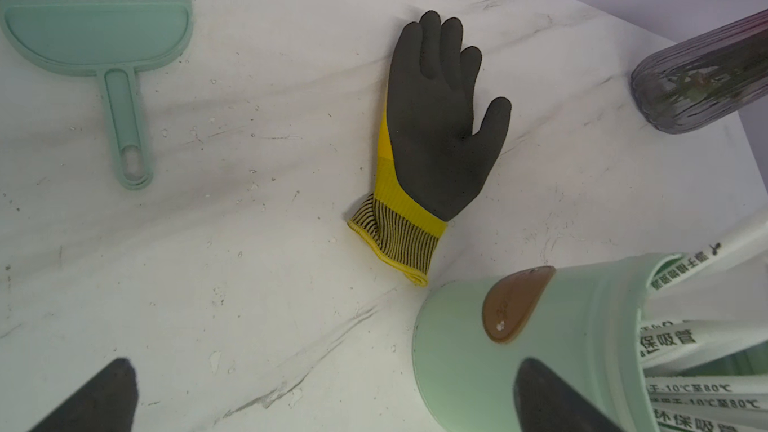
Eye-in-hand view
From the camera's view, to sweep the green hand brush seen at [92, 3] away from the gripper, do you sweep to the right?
no
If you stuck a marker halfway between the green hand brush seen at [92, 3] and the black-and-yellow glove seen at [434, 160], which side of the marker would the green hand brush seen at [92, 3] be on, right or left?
left
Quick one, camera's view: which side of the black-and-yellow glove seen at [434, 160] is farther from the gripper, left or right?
right
